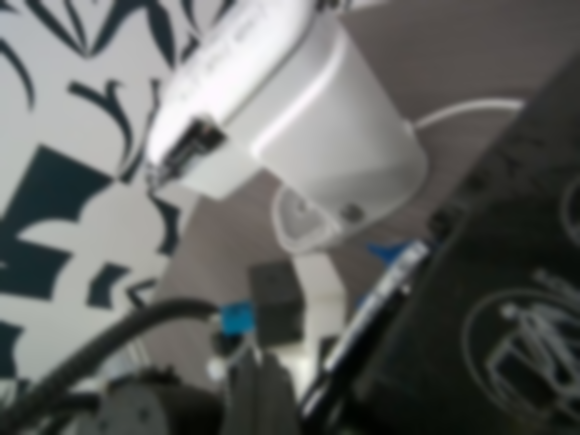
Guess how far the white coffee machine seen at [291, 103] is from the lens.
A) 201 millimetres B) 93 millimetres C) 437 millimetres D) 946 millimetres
A) 201 millimetres
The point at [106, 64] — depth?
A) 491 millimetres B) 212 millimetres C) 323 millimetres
A) 491 millimetres
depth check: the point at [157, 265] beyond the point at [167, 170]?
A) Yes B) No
A) Yes
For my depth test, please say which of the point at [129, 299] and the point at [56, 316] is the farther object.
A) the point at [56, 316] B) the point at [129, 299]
B) the point at [129, 299]
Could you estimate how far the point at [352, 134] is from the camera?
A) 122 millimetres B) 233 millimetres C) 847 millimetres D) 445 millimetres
B) 233 millimetres
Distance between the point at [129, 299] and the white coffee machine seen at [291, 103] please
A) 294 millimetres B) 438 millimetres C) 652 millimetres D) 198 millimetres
C) 652 millimetres
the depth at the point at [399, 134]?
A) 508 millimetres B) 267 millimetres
B) 267 millimetres
